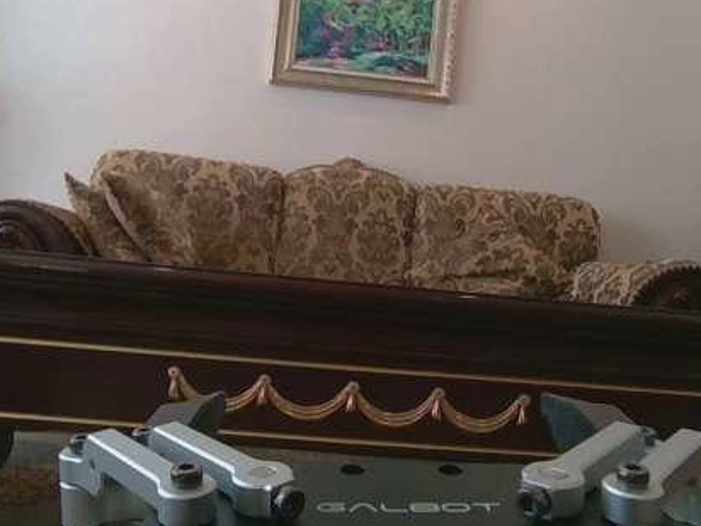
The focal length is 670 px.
Prompt: What's farther from the viewpoint: the surface at 339,193 or the surface at 516,412?
Response: the surface at 339,193

Prompt: What distance separates the surface at 261,48 from the camera?
Response: 2.79 metres

Prompt: what depth is the surface at 329,254 at
Response: 2.46 metres

Prompt: How far is the surface at 385,176 from where the picture was taken?
Response: 2.60 metres

Prompt: what is distance of the surface at 407,96 to the camera
Response: 2.82 metres

Prompt: For this image, determine the depth of the surface at 572,19.
Response: 2.88 metres

Prompt: How far off is the surface at 572,19 from the surface at 339,193?
Response: 1.34 metres

Prompt: Estimate the distance that separates the surface at 385,176 and the surface at 407,96.
Response: 0.44 metres

